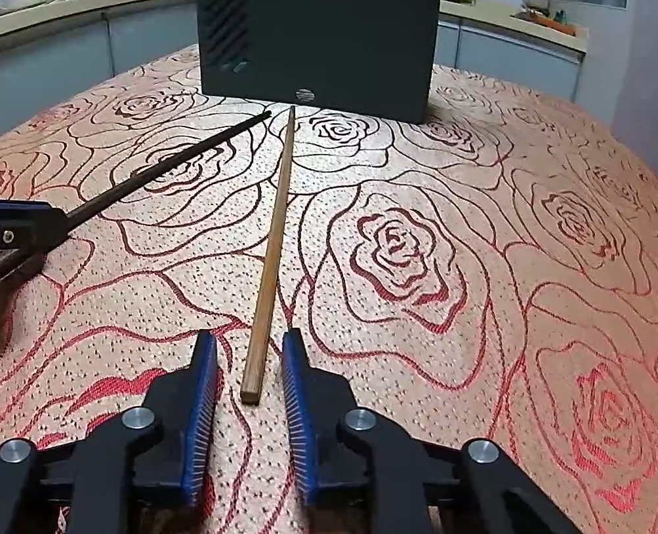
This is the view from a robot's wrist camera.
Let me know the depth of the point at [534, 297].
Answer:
Around 6.7 inches
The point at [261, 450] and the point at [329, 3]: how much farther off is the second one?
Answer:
Around 6.5 inches
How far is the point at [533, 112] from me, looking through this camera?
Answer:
Around 16.8 inches
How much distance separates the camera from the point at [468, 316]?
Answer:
Around 6.2 inches
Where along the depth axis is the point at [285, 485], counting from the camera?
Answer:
Around 3.8 inches
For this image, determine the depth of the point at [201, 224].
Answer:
Around 7.2 inches
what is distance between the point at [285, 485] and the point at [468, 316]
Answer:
Around 3.8 inches
